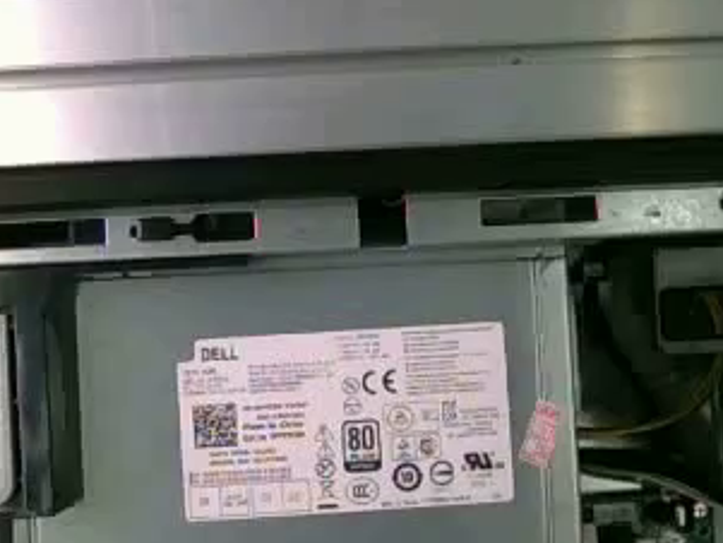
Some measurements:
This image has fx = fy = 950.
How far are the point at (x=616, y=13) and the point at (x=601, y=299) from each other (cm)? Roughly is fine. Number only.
12
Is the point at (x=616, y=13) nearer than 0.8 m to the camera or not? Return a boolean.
true
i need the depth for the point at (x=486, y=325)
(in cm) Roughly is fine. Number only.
22
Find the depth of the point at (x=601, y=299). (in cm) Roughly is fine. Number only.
38
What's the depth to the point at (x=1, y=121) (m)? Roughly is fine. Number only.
0.38
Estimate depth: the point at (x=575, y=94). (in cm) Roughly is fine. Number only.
39
